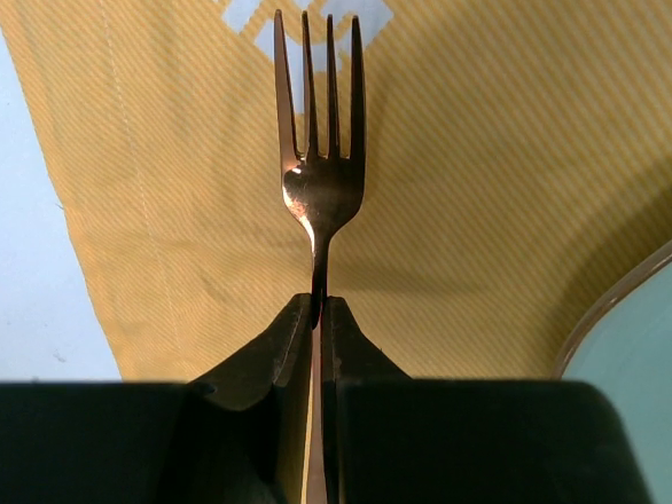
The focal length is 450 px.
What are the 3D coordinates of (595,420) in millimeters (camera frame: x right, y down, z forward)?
(19, 13, 33)

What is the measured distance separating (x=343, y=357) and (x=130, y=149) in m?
0.11

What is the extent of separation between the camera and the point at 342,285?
0.16 meters

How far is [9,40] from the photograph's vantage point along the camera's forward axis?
14.6 cm

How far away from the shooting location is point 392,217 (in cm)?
13.7

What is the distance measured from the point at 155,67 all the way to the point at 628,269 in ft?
0.49

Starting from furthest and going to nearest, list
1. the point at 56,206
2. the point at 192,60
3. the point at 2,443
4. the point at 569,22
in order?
the point at 56,206 → the point at 192,60 → the point at 569,22 → the point at 2,443

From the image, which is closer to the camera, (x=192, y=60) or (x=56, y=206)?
(x=192, y=60)

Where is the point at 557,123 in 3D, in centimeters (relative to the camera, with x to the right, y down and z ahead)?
(5.5, -3.2, 10.9)

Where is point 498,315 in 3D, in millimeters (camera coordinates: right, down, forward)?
(52, 20, 143)

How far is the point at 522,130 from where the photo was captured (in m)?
0.11

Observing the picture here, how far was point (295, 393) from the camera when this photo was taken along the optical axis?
0.313ft

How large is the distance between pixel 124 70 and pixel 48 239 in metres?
0.10

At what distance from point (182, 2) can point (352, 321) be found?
0.10m

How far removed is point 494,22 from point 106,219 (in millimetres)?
152

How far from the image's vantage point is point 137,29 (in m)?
0.13

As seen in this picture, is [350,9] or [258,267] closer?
[350,9]

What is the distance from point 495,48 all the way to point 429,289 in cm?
7.3

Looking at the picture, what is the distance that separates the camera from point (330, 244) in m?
0.15

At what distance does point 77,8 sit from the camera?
132mm

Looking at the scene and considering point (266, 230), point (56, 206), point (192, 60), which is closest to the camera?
point (192, 60)

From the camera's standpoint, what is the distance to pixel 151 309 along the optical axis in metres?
0.20

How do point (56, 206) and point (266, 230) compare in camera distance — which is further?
point (56, 206)
